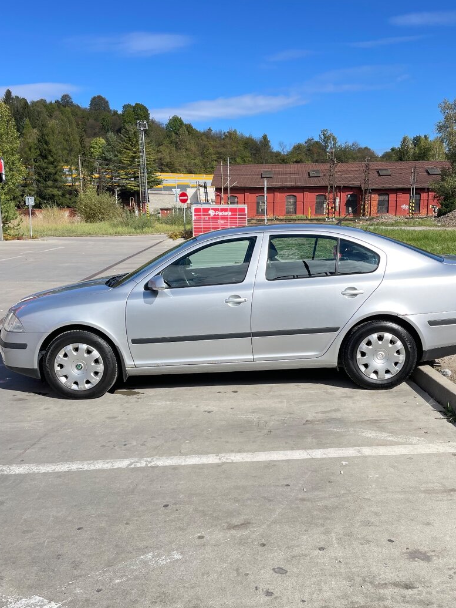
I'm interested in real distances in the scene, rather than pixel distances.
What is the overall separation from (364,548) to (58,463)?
234 centimetres

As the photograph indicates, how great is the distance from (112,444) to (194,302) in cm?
157

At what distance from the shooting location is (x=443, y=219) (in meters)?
43.2

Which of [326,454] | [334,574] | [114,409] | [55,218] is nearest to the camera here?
[334,574]

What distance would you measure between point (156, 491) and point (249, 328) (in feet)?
6.98

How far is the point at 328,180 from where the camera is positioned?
2782 inches

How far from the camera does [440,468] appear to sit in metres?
3.98

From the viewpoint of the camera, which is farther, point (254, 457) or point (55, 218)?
point (55, 218)

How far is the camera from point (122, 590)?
2808 millimetres

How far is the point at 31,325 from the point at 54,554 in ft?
9.77

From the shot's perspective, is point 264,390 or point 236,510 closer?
point 236,510

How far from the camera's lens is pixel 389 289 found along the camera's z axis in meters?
5.57

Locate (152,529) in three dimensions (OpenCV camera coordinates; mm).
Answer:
(-436, 1298, 3349)

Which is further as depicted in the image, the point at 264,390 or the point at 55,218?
the point at 55,218

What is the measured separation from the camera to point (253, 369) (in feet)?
18.9

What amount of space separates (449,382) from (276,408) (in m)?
1.62

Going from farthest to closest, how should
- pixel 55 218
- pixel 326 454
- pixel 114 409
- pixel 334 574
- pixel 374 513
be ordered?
1. pixel 55 218
2. pixel 114 409
3. pixel 326 454
4. pixel 374 513
5. pixel 334 574

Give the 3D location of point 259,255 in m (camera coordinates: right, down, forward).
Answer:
(0.30, -0.47, 5.73)

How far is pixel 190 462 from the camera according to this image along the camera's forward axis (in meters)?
4.24

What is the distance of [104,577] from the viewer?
9.56ft

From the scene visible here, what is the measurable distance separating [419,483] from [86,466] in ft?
7.64

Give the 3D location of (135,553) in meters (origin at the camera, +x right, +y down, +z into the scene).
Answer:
(-0.49, 1.33, 3.11)

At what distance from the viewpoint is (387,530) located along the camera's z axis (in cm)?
324
